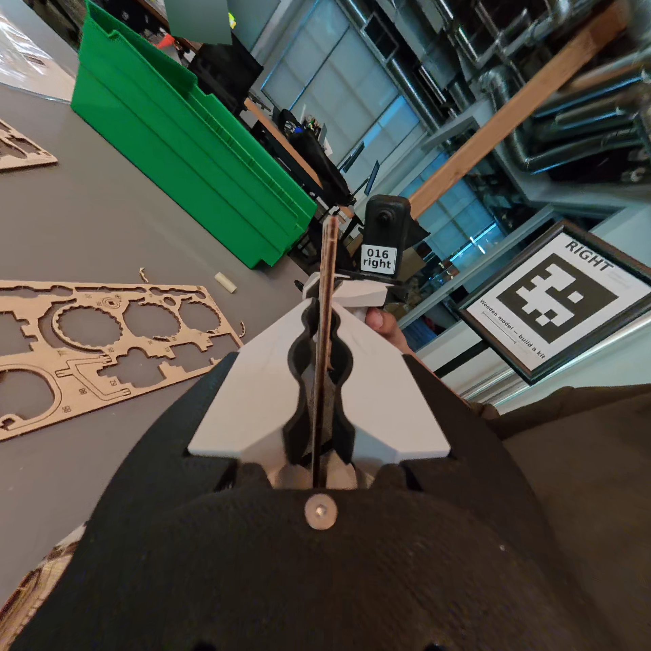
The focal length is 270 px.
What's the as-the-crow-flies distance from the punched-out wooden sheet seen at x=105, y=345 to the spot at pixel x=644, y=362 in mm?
Approximately 3093 mm
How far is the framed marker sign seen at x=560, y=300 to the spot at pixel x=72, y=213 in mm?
Approximately 820 mm
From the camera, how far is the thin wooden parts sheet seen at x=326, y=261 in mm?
Approximately 115 mm
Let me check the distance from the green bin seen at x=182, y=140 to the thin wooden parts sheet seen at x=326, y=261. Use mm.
Approximately 314 mm
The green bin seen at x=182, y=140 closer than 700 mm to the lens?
Yes
